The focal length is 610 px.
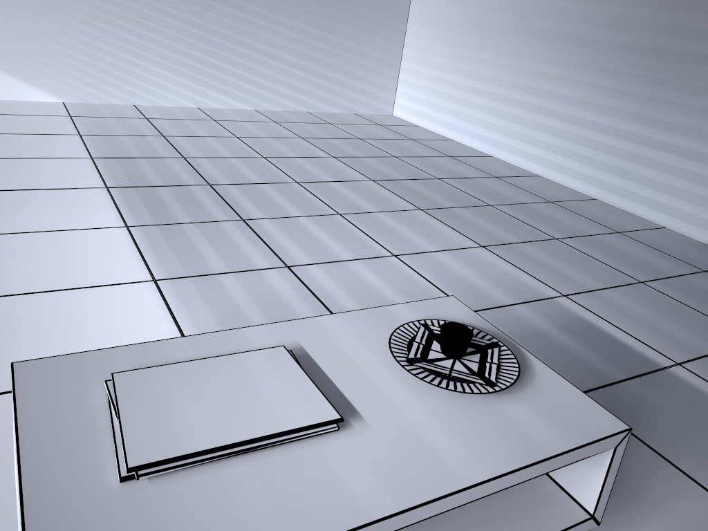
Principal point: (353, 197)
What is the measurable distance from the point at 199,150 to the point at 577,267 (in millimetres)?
2762

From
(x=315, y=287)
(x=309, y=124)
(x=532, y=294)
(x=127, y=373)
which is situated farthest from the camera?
(x=309, y=124)

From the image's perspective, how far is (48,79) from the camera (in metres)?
5.31

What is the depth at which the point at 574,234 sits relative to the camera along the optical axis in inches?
153

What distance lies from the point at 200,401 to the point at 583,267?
2.66 metres

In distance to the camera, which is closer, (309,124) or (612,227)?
(612,227)

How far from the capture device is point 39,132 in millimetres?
4404

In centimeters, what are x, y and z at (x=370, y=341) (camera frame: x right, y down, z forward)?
(4, 37, 156)

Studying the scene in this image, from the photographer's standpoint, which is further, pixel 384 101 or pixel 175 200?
pixel 384 101

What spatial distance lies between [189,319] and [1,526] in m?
0.98

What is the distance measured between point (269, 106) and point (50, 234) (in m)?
3.81

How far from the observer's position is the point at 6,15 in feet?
16.4

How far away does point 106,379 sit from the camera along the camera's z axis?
127cm

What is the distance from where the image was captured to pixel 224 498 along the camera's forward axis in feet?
3.36

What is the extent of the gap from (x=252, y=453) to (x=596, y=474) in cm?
82

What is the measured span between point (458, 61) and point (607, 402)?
14.9ft

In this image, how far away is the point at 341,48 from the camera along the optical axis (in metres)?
6.60

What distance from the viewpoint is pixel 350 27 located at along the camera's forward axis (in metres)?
6.57

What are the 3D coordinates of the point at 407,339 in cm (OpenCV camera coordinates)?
(14, 36, 156)

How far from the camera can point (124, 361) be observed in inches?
52.8

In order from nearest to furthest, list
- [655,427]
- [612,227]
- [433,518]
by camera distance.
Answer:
[433,518], [655,427], [612,227]

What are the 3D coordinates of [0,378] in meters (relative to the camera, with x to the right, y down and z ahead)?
(-1.06, 0.54, 1.82)

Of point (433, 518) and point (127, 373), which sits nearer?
point (127, 373)
